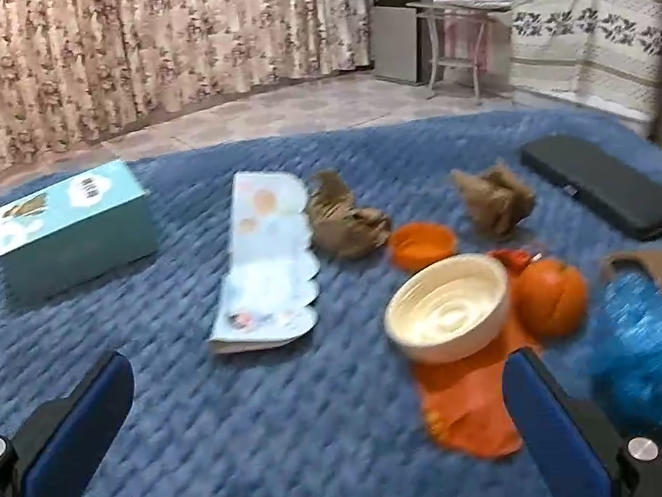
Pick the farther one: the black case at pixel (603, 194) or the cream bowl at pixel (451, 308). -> The black case
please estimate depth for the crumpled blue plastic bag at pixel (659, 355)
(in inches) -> 5.6 in
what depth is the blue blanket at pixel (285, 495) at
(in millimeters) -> 147 mm
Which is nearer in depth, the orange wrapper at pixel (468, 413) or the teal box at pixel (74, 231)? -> The orange wrapper
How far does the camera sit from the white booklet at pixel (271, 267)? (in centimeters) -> 27.3 cm
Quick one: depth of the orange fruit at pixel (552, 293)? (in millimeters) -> 199 mm
